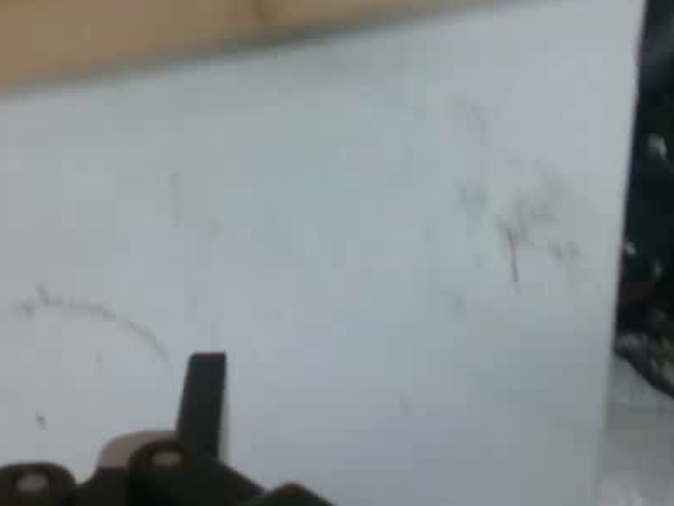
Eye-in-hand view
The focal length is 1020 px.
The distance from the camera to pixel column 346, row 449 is 35.0 cm.
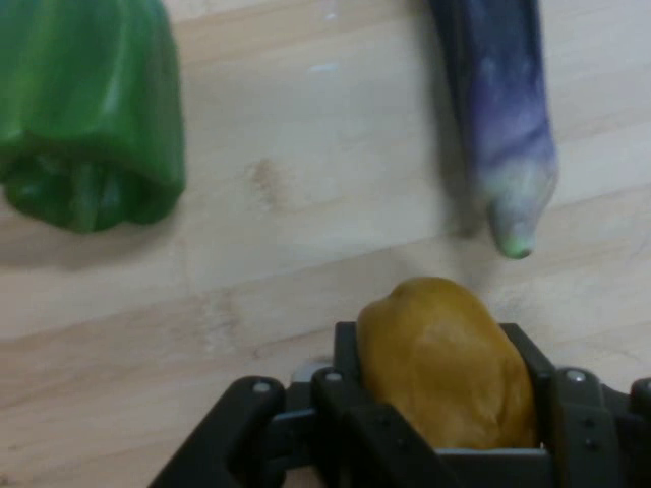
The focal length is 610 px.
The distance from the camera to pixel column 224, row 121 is 24.6 cm.
